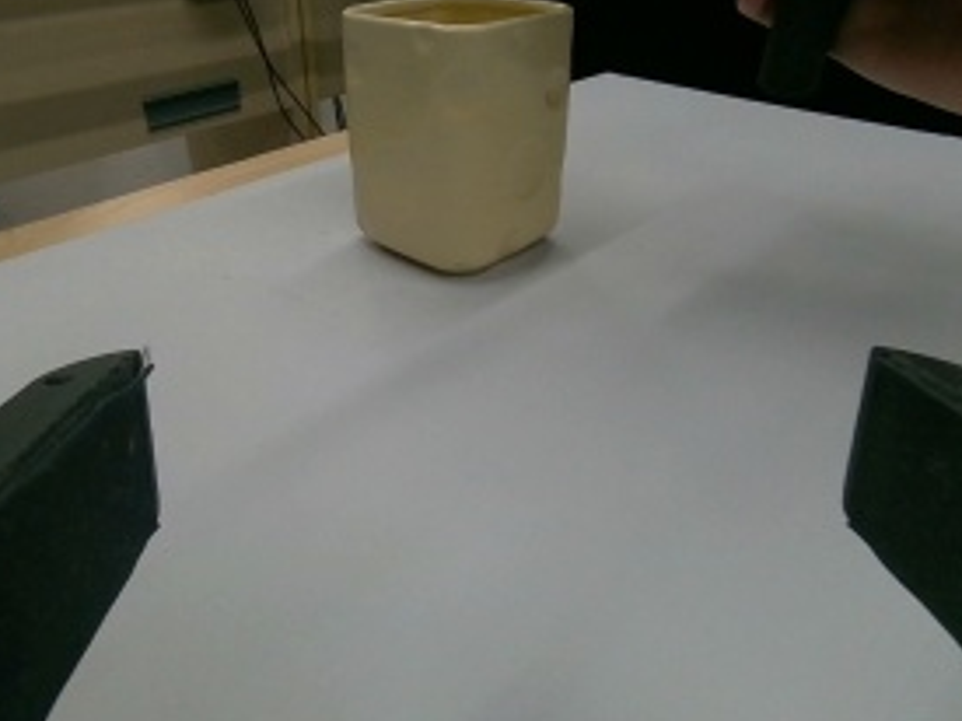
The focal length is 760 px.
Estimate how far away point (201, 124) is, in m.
1.555
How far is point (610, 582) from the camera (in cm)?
20.2
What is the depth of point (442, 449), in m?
0.250
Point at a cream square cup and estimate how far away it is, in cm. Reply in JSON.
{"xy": [456, 124], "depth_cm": 30.6}
